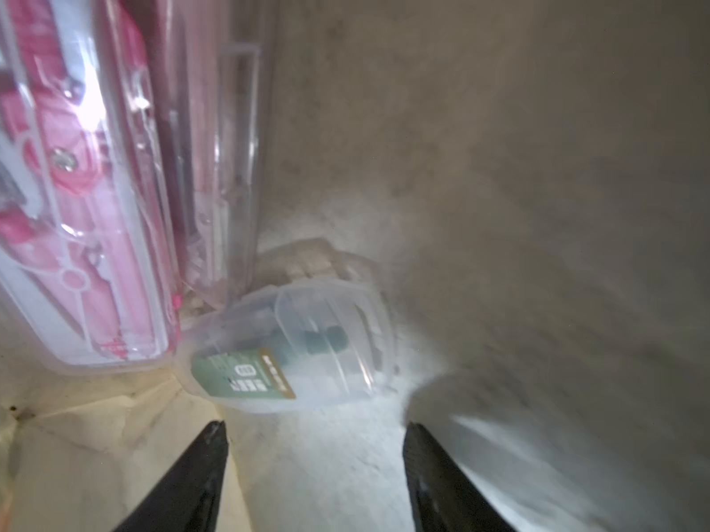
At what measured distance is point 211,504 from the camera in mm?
79

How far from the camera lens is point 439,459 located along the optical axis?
79 millimetres

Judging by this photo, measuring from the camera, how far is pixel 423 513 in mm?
84

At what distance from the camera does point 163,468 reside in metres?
0.17

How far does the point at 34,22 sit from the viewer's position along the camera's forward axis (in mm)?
53
